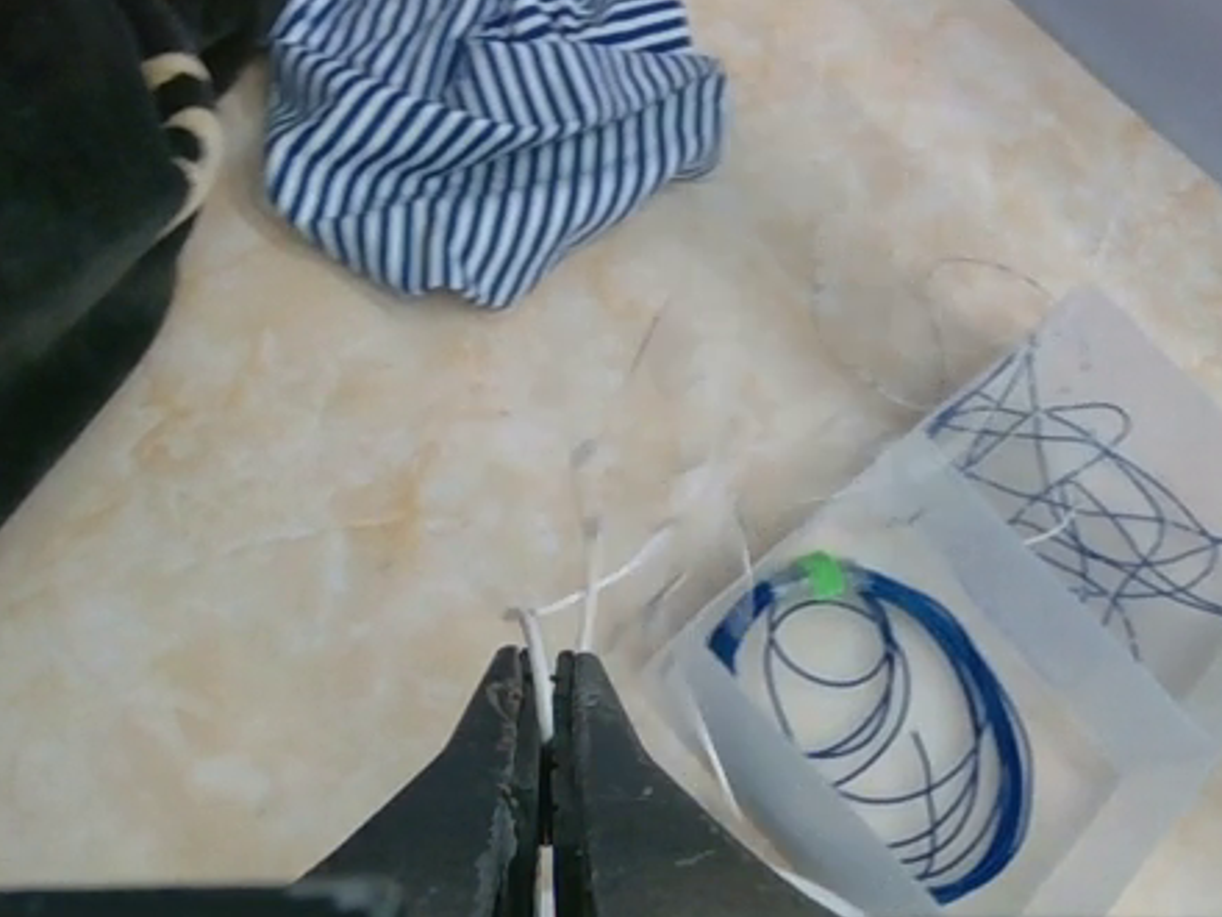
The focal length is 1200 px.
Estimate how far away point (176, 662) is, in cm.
41.7
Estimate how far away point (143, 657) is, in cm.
41.5
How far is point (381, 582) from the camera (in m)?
0.452
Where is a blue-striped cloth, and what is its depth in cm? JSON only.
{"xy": [492, 95], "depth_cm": 51.4}
